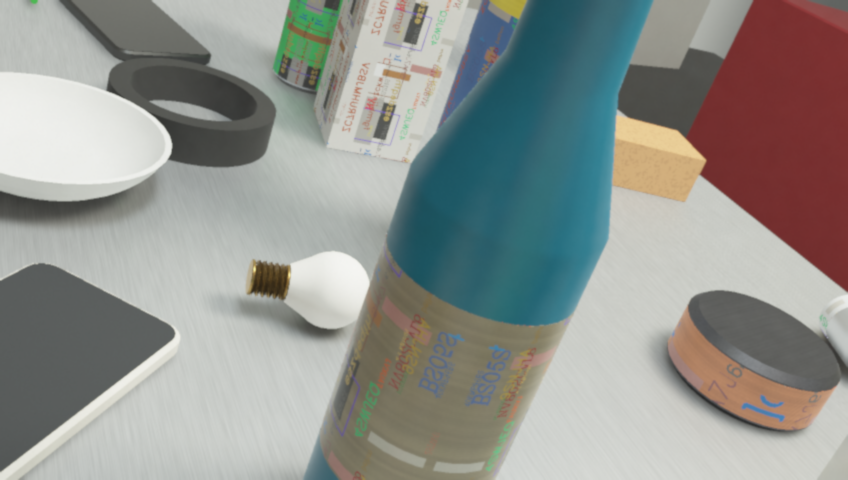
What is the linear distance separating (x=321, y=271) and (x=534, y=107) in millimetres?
194

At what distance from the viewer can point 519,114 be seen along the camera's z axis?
0.759ft

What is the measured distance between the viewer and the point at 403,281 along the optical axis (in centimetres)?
25.2

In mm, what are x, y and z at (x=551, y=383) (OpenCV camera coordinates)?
(62, 69, 442)

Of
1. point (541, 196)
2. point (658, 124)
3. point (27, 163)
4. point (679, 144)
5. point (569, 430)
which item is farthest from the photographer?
point (658, 124)

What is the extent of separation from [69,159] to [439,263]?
30.2 cm

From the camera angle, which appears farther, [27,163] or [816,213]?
[816,213]

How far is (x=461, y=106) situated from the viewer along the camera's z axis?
247 mm

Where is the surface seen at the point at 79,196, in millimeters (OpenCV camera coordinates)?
(-160, -20, 424)

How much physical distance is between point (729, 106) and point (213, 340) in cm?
172.1

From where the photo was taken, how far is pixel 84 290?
0.376 metres

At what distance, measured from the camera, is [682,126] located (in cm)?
440.5

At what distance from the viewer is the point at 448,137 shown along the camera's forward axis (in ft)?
0.802

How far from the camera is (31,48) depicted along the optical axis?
23.21 inches

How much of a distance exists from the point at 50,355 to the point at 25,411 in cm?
3.2

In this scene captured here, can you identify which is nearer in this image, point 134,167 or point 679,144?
point 134,167

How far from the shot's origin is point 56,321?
0.354m
